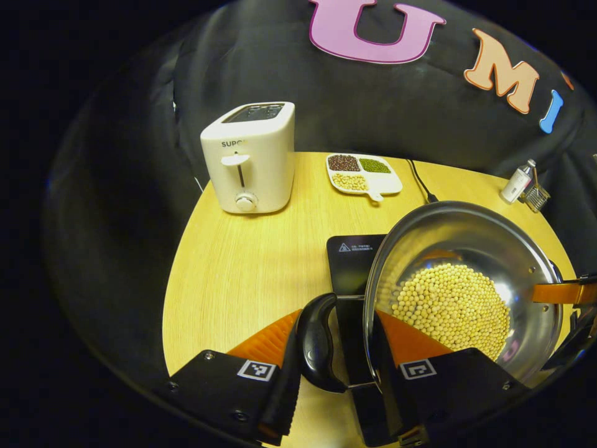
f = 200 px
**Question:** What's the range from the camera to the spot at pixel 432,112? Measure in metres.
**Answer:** 0.336

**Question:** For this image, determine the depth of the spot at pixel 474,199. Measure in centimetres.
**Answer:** 35.4

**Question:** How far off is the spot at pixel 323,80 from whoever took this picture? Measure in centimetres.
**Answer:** 32.5

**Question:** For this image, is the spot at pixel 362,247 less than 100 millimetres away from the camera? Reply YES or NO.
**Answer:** NO

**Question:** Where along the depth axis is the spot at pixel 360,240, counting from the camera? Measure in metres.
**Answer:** 0.242

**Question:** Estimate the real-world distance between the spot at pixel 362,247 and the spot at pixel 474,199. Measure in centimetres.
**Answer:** 39.7

